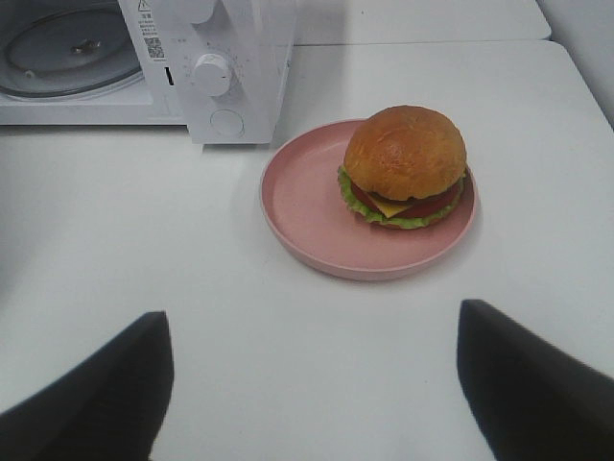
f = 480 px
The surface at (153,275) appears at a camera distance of 43.9cm.
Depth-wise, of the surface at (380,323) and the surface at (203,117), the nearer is the surface at (380,323).
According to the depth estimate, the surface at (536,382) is 8.4cm from the camera.
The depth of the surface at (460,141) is 40.4cm.
